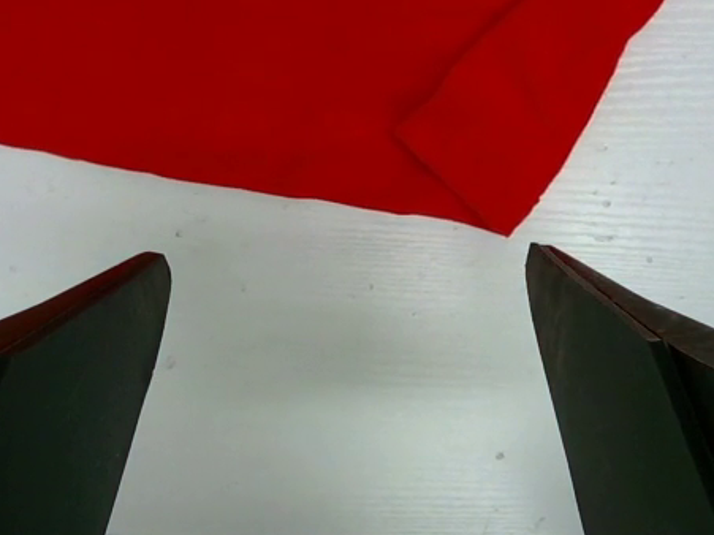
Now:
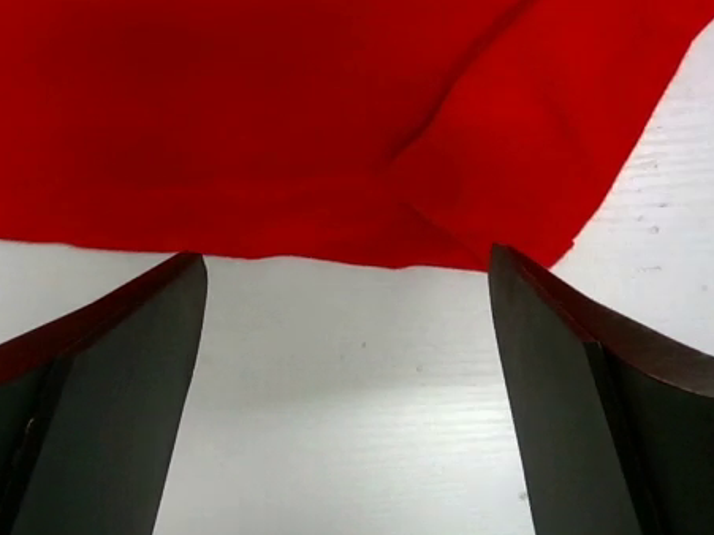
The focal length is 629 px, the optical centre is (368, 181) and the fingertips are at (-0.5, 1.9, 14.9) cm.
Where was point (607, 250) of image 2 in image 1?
[569, 218]
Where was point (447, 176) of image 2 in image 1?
[445, 140]
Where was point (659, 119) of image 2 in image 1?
[604, 110]
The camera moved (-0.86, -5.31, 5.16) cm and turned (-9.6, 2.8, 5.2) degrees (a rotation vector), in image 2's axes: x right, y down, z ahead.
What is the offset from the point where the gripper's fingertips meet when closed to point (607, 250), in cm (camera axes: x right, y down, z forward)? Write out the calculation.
Match in image 1: (569, 218)
Lens distortion: small
Corrected for the turn = (569, 218) rotated by (9.6, -2.8, -5.2) degrees = (535, 96)
Shift in y = 96 - 250 = -154 px
Pixels from centre = 96 - 181 = -85 px
Depth = (focal length × move down - pixels from centre × move ahead) / shift = (629 × (-5.31) - (-85) × 5.16) / (-154) = (-3339.99 - (-438.6)) / (-154) = -2901.39 / (-154) = 18.8 cm
Right of the camera = (x - centre x) × depth / focal length = (607 - 368) × 18.8 / 629 = 7.1 cm
Down from the camera = (y - centre y) × depth / focal length = (250 - 181) × 18.8 / 629 = 2.1 cm
From the fingertips = (right, down, depth) - fingertips = (7.1, 2.1, 18.8) - (-0.5, 1.9, 14.9) = (7.6, 0.2, 3.9) cm
Between the fingers? no
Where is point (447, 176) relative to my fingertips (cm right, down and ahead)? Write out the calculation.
Match in image 1: (445, 140)
Lens distortion: small
Corrected for the turn = (445, 140) rotated by (9.6, -2.8, -5.2) degrees = (407, 27)
Shift in y = 27 - 176 = -149 px
Pixels from centre = 27 - 181 = -154 px
Depth = (focal length × move down - pixels from centre × move ahead) / shift = (629 × (-5.31) - (-154) × 5.16) / (-149) = (-3339.99 - (-794.64)) / (-149) = -2545.35 / (-149) = 17.1 cm
Right of the camera = (x - centre x) × depth / focal length = (447 - 368) × 17.1 / 629 = 2.1 cm
Down from the camera = (y - centre y) × depth / focal length = (176 - 181) × 17.1 / 629 = -0.1 cm
From the fingertips = (right, down, depth) - fingertips = (2.1, -0.1, 17.1) - (-0.5, 1.9, 14.9) = (2.6, -2.0, 2.2) cm
Between the fingers? no
